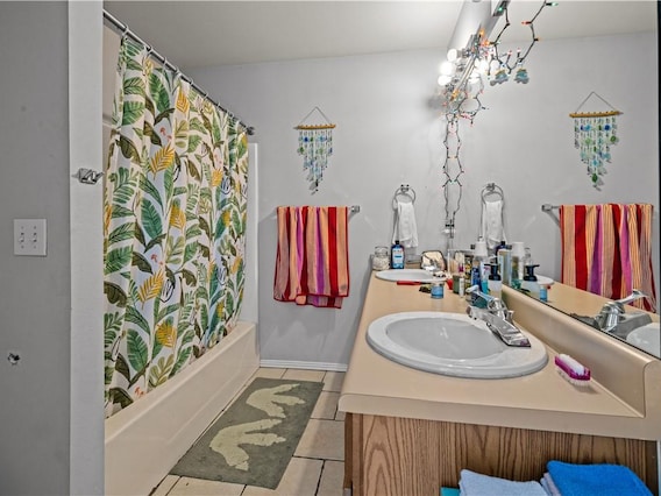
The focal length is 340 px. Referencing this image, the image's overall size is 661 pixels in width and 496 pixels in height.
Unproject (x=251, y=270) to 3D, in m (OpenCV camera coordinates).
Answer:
(-0.62, 0.18, 2.70)

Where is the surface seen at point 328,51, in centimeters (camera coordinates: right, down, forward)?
(-1, -142, 248)

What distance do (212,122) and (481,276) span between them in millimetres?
1726

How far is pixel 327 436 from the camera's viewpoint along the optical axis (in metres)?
1.80

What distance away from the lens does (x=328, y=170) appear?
259cm

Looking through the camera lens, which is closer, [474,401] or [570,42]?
[474,401]

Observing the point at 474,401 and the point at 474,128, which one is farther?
the point at 474,128

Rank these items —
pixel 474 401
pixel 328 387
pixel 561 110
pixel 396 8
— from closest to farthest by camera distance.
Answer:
pixel 474 401
pixel 561 110
pixel 396 8
pixel 328 387

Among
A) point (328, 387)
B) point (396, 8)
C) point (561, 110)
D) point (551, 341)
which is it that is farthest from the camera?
point (328, 387)

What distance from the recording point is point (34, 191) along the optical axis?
1.03 meters

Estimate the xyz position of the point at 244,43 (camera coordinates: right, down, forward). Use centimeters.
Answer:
(-59, -142, 238)

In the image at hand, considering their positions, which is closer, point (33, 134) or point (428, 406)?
point (428, 406)

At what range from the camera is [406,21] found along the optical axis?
2097mm

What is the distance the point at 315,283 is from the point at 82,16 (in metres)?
1.89

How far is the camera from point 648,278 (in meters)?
0.69

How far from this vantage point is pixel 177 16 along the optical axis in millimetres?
2070

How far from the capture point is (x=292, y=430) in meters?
1.84

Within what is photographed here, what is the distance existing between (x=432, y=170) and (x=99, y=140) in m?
1.98

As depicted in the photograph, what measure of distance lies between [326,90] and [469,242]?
1554mm

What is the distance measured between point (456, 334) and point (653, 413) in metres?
0.54

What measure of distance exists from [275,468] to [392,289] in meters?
0.99

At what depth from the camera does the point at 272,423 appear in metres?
1.91

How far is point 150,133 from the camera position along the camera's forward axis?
1534mm
